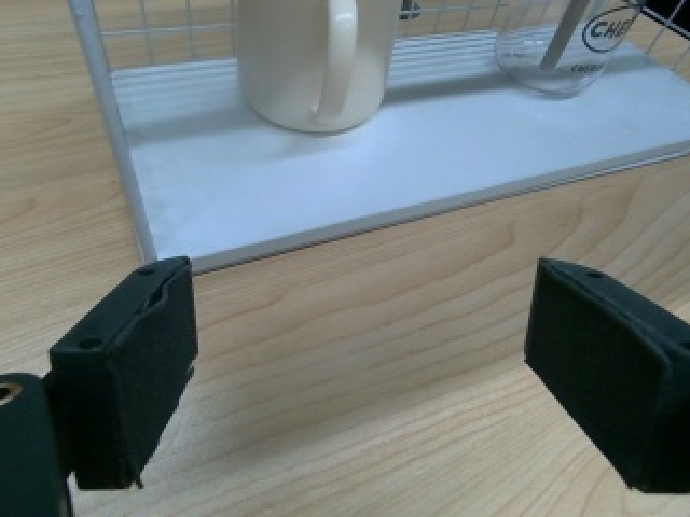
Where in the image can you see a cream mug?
[315, 59]

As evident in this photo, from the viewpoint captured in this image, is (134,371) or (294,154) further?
(294,154)

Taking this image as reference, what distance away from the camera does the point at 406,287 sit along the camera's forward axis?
0.22 meters

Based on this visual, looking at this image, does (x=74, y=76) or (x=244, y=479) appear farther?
(x=74, y=76)

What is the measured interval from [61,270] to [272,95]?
13.0cm

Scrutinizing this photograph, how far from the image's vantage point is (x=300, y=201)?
225 mm

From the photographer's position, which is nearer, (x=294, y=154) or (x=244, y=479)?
(x=244, y=479)

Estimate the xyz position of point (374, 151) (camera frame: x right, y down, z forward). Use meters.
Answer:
(0.015, -0.058, 0.255)

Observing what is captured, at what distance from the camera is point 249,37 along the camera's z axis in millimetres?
225

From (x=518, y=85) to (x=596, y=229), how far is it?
115 millimetres

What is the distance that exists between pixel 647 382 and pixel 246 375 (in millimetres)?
142

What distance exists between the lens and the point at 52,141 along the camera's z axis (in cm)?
24.5

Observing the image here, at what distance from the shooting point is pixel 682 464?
0.07 metres

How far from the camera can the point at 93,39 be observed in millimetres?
116

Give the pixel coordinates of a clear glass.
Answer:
(566,50)

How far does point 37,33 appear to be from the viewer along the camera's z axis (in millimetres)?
305

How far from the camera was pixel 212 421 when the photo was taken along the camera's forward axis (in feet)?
0.56

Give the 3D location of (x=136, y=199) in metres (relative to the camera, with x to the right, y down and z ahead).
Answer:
(-0.075, -0.021, 0.165)

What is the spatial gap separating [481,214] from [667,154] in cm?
15.1
